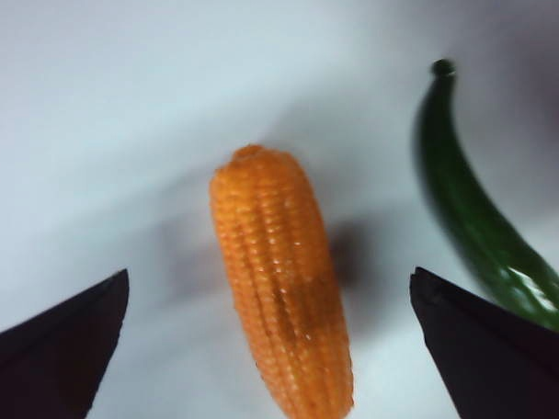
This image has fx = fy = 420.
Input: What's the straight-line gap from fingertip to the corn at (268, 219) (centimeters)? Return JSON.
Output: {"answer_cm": 5.3}
